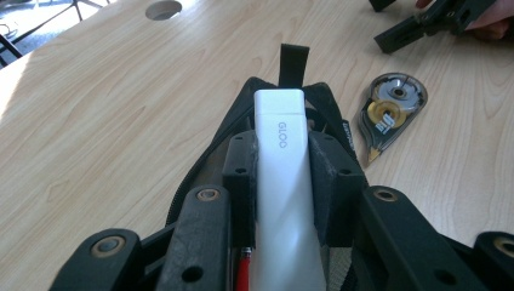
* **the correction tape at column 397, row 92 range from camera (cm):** 23
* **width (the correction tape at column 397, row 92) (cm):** 4
